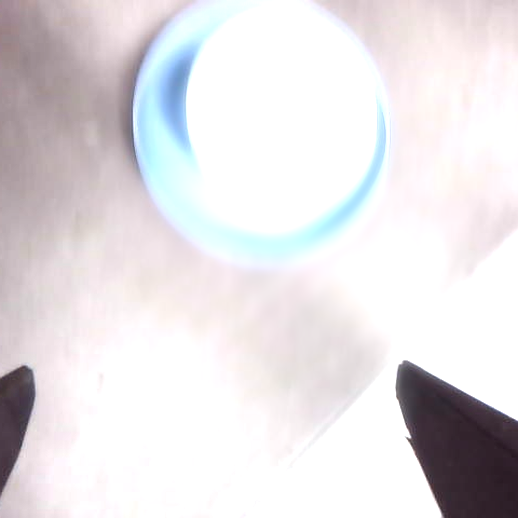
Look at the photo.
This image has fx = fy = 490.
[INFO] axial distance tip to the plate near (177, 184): 0.26 m
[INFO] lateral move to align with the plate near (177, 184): Left: 0.03 m
